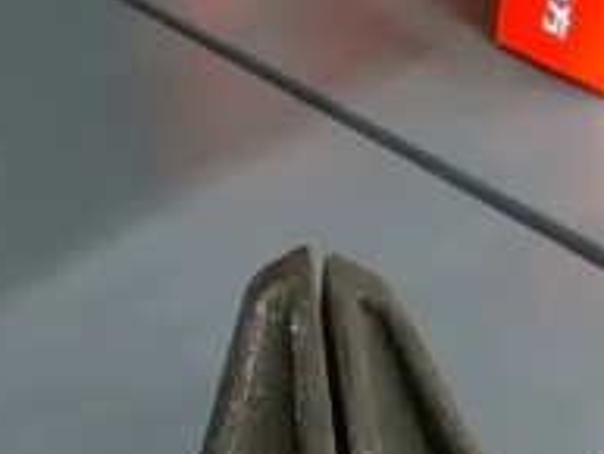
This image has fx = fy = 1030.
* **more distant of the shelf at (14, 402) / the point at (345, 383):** shelf at (14, 402)
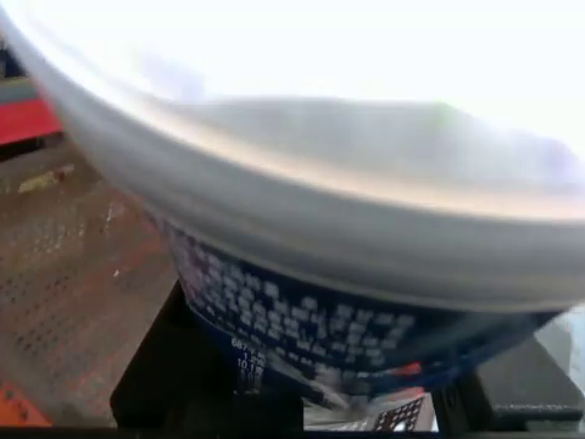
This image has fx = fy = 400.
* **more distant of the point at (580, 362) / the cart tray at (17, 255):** point at (580, 362)
